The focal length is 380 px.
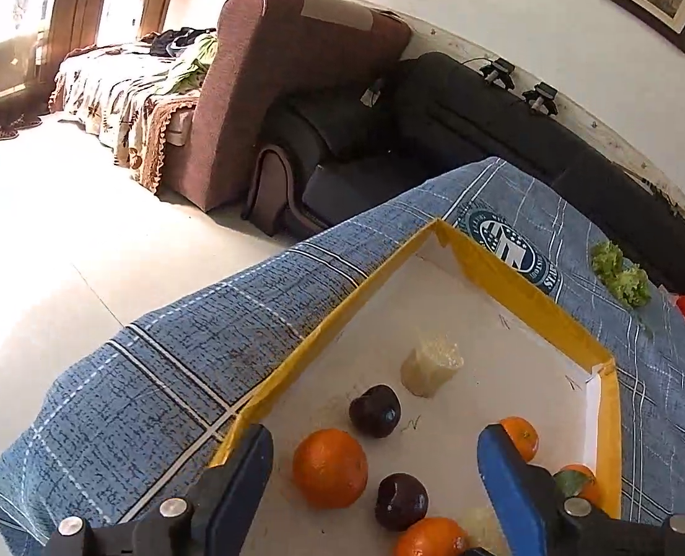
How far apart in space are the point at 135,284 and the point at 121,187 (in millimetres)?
621

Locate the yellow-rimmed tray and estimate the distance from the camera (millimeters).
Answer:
(607, 409), 258 millimeters

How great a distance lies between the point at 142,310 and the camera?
3.547 ft

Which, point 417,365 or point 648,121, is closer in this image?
point 417,365

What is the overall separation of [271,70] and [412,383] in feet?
4.08

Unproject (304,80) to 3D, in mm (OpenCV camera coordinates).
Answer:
(-155, -747, 1294)

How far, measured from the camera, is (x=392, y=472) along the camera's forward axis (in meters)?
0.19

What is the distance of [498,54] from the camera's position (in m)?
1.48

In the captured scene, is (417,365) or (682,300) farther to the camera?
(682,300)

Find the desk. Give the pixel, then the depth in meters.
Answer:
(142,409), 0.163 meters

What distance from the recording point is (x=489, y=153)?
1440 mm

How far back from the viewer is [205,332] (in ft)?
0.69

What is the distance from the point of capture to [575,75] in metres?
1.32

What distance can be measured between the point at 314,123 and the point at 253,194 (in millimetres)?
413

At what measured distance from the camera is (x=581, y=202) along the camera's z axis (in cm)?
132.9

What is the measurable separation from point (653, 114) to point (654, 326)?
136.1 cm

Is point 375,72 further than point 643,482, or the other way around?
point 375,72

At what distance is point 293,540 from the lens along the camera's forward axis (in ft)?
0.47

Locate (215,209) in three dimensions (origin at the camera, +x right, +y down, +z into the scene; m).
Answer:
(-0.540, -0.299, 1.550)
